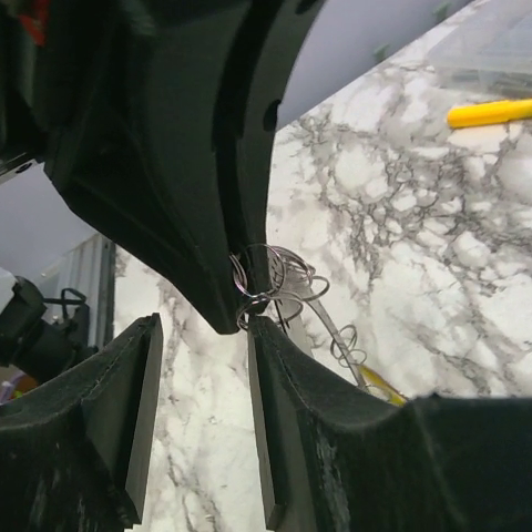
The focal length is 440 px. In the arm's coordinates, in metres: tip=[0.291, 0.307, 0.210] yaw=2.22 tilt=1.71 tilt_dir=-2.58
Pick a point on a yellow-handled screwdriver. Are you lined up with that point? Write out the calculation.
Yellow-handled screwdriver: at (503, 111)
Spot straight below the gripper: (203, 326)
Gap right in the image ~ 0.218 m
Gap up in the image ~ 0.304 m
Image right, in the arm's axes = (cos(yaw), sin(yaw)) = (cos(2.22), sin(2.22)) = (-0.605, 0.797)
Image up, in the arm's axes = (-sin(yaw), cos(yaw)) = (-0.797, -0.605)
Move = gap right * image right + gap up * image up = 0.218 * (-0.605, 0.797) + 0.304 * (-0.797, -0.605) = (-0.374, -0.010) m
Target = tip + move = (0.291, 0.307) + (-0.374, -0.010) = (-0.083, 0.297) m
Length of the move = sqrt((-0.374)**2 + (-0.010)**2) = 0.374 m
Lined up (within 0.02 m)? 0.374 >= 0.02, so no
